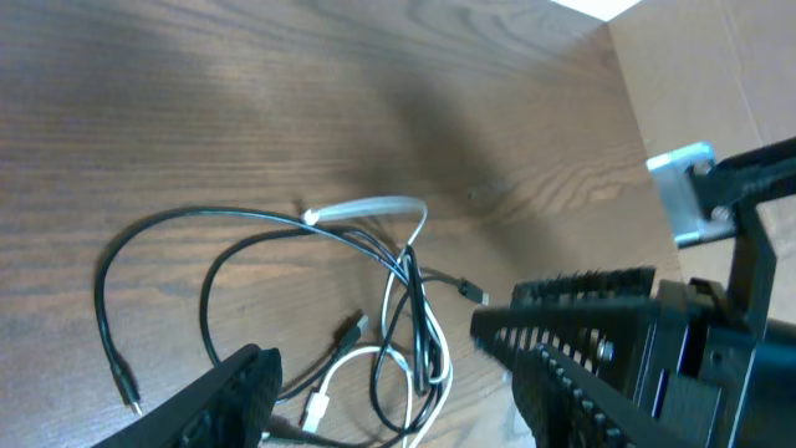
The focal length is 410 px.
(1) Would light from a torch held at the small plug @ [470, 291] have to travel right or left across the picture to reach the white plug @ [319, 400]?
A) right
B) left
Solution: B
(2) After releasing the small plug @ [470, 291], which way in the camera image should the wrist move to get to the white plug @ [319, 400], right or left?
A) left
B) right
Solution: A
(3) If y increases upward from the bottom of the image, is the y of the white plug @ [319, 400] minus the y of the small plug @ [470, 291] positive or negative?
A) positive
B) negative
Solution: B
